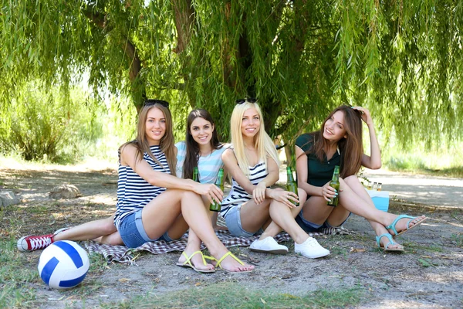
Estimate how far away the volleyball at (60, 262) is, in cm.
261.7
